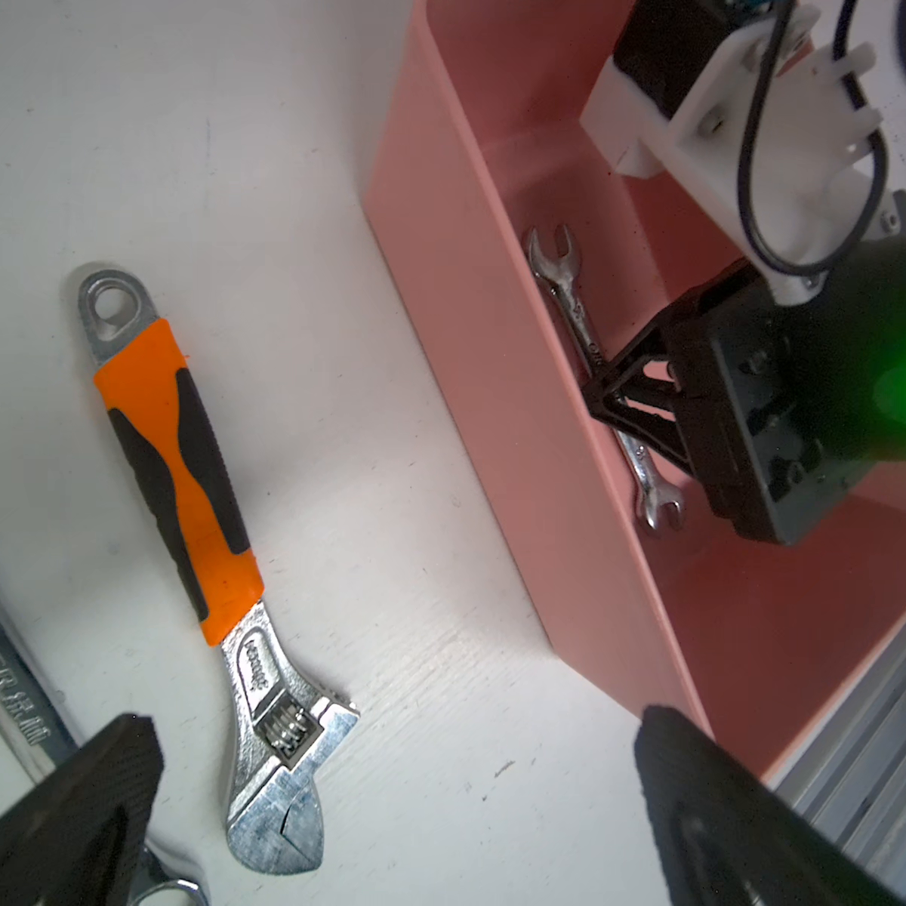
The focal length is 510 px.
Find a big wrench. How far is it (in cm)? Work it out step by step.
Position in the image: (291, 719)
Edges: (159, 317), (318, 866)
Size in the image = sqrt((318 - 159)^2 + (866 - 317)^2) = 572 px
Real size: about 18.4 cm
Distance from the camera = focal length * real size / size in the image = 510 * 18.4 / 572 = 16.4 cm
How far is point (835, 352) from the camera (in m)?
0.14
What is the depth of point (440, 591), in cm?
20.9
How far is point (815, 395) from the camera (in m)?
0.15
